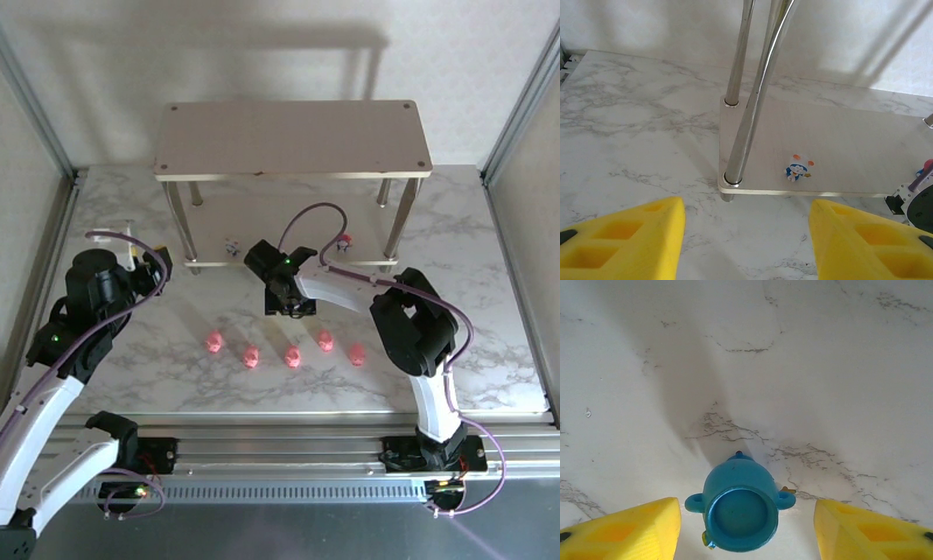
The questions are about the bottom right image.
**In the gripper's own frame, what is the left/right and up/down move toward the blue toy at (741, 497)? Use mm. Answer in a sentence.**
Adjust 2 millimeters left and 18 millimeters up.

